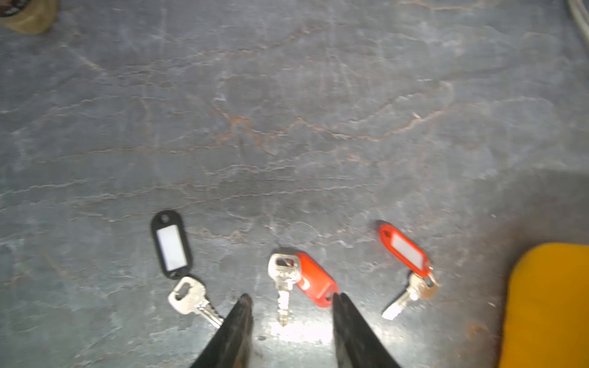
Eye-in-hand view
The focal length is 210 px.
- After a 180-degree roll of the camera about its lens axis, is the silver key at (x=285, y=263) pictured to the left or right of the black-tagged key at (x=168, y=233)?
= left
- If this camera image were flipped horizontally once, which side of the black-tagged key at (x=168, y=233) would the red tag at (x=402, y=247) be on: left or right?
= left
- An arm moving in from the image's right side grabs the first object it reaches horizontally. Which is it, the red tag at (x=402, y=247) or the silver key at (x=285, y=263)?
= the red tag
